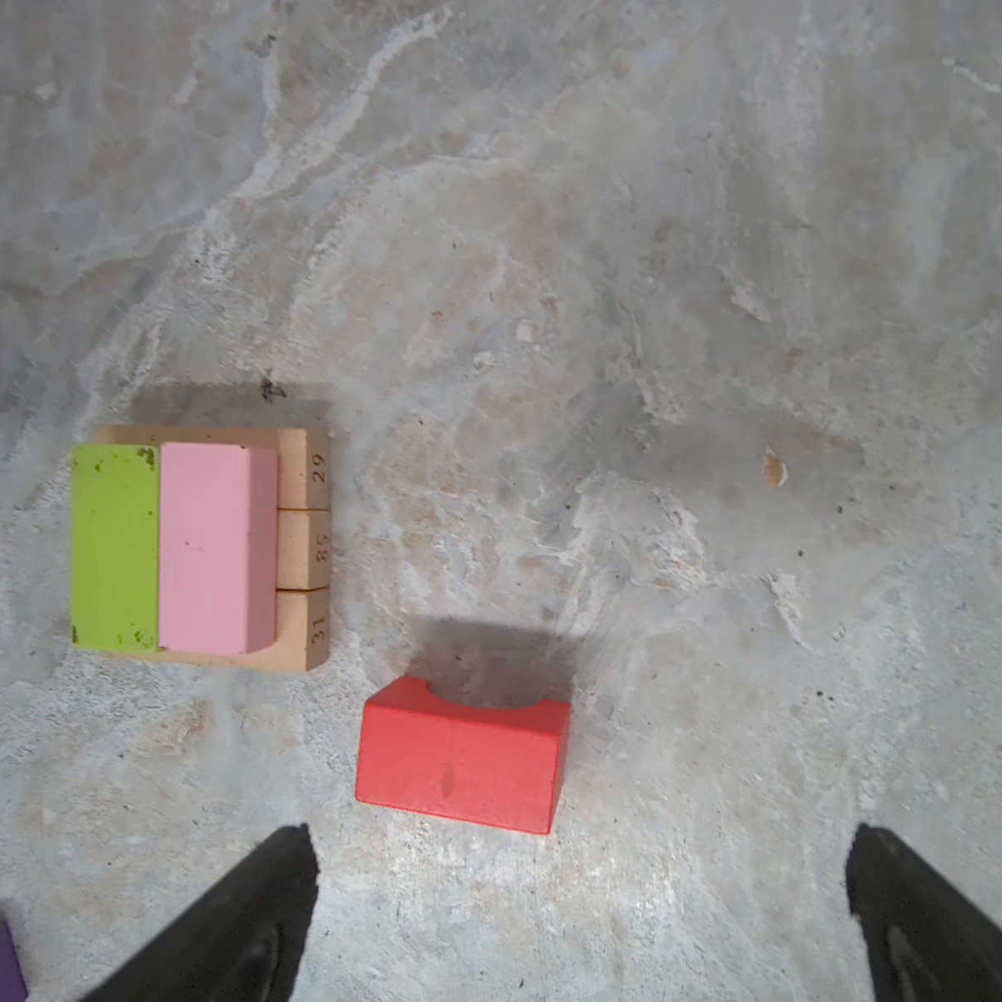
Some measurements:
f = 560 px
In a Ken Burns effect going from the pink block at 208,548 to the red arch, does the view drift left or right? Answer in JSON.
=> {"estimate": "right"}
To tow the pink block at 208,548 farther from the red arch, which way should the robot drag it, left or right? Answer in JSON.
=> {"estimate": "left"}
